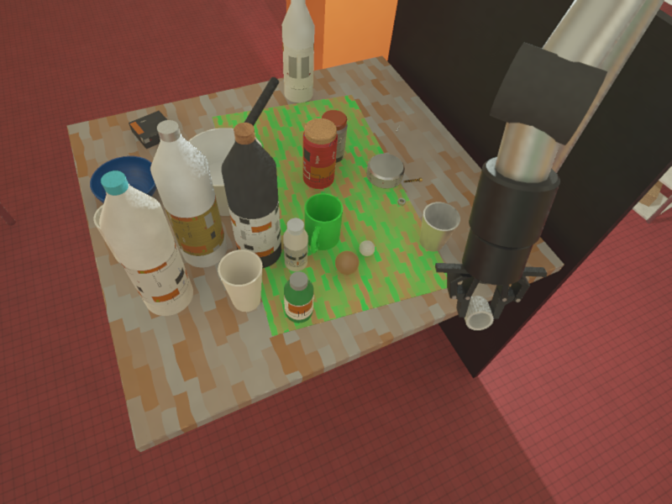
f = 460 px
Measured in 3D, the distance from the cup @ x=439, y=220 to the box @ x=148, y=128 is 70 centimeters.
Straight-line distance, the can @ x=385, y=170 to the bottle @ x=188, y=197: 47 centimeters.
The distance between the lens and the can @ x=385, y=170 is 103 centimeters.
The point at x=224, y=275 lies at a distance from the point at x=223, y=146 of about 36 centimeters.
